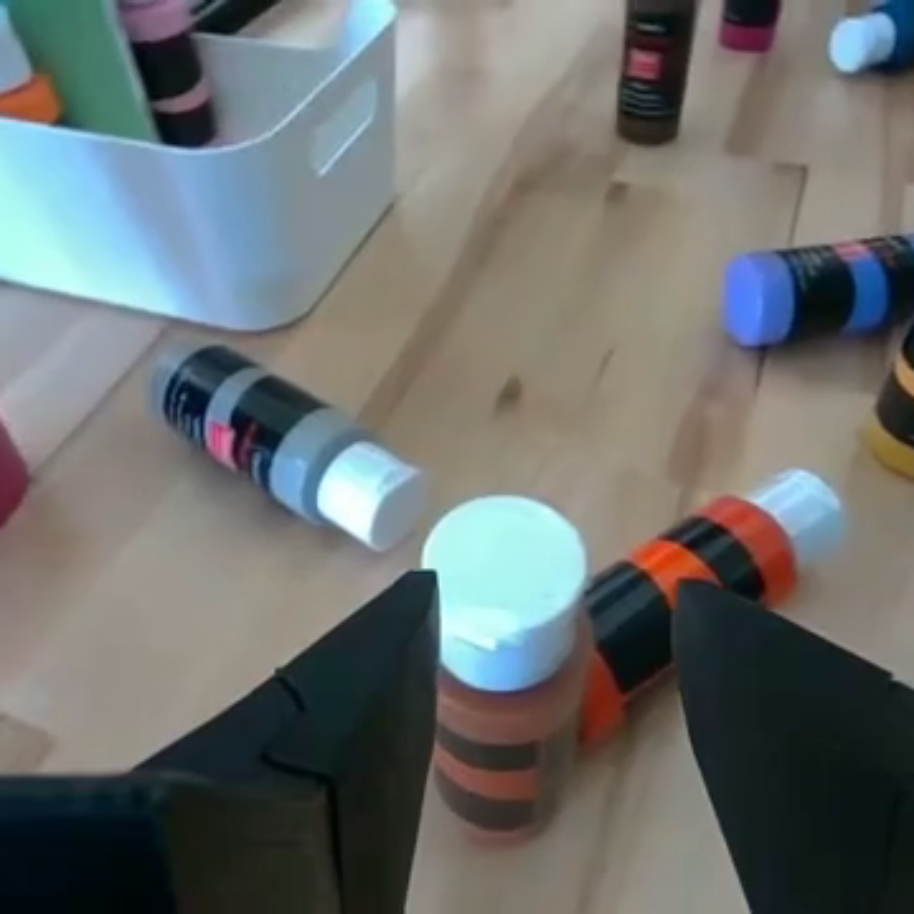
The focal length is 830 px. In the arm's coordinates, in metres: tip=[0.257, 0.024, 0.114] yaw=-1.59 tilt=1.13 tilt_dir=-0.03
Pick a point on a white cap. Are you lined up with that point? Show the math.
White cap: at (496, 666)
Where the gripper would land if it went straight down: (517, 895)
Offset right in the image: about -0.007 m
Offset up in the image: about 0.008 m
Image right, in the arm's axes = (cos(yaw), sin(yaw)) = (cos(-1.59), sin(-1.59)) = (-0.019, -1.000)
Image up, in the arm's axes = (-sin(yaw), cos(yaw)) = (1.000, -0.019)
Move = offset right * image right + offset up * image up = -0.007 * (-0.019, -1.000) + 0.008 * (1.000, -0.019) = (0.008, 0.007) m
New position = tip + move = (0.257, 0.024) + (0.008, 0.007) = (0.265, 0.031) m
Length of the move = sqrt(0.008^2 + 0.007^2) = 0.011 m
Lined up (within 0.02 m)? 0.011 < 0.02, so yes
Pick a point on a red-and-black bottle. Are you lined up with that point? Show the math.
Red-and-black bottle: at (635, 623)
Where the gripper would land if it went straight down: (517, 895)
Offset right in the image: about 0.028 m
Offset up in the image: about 0.051 m
Image right, in the arm's axes = (cos(yaw), sin(yaw)) = (cos(-1.59), sin(-1.59)) = (-0.019, -1.000)
Image up, in the arm's axes = (-sin(yaw), cos(yaw)) = (1.000, -0.019)
Move = offset right * image right + offset up * image up = 0.028 * (-0.019, -1.000) + 0.051 * (1.000, -0.019) = (0.050, -0.029) m
New position = tip + move = (0.257, 0.024) + (0.050, -0.029) = (0.307, -0.005) m
Length of the move = sqrt(0.050^2 + (-0.029)^2) = 0.058 m
Lined up (within 0.02 m)? 0.058 >= 0.02, so no
